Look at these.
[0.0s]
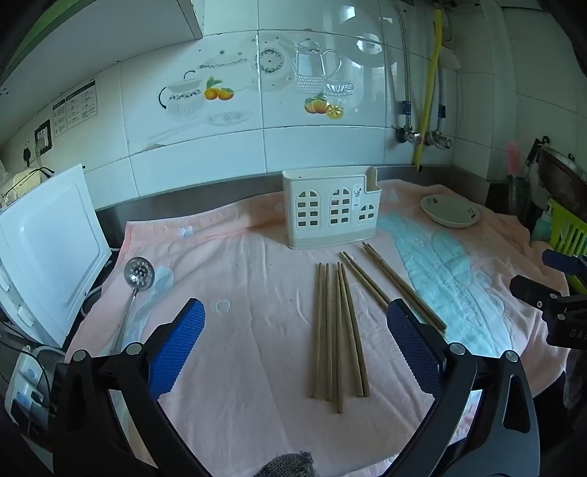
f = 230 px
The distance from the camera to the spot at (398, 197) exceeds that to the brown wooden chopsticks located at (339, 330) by 331 mm.
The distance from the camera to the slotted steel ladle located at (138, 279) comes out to 337 mm.
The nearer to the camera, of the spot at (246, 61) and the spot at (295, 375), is the spot at (295, 375).
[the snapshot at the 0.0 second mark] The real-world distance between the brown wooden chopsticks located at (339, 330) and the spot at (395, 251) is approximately 226 mm.
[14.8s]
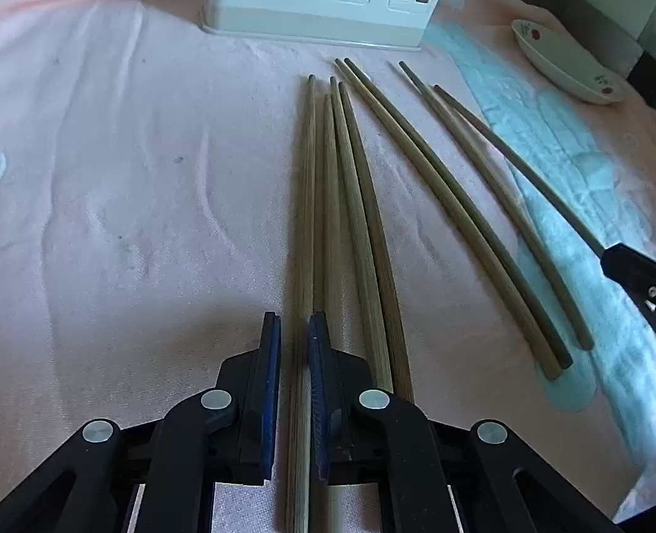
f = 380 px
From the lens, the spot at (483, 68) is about 325 mm away.
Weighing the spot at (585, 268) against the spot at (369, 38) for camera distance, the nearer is the spot at (585, 268).
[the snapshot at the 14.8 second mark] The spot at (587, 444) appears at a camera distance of 141 mm.
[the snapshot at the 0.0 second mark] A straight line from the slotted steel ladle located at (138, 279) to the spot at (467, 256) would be 659 mm long.
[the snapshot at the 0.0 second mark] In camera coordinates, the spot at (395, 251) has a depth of 421 mm.
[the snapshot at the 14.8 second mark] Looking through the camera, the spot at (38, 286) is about 112 mm away.
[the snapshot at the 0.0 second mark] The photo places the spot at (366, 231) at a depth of 460 mm.
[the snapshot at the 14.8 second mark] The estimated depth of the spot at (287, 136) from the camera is 187 mm.
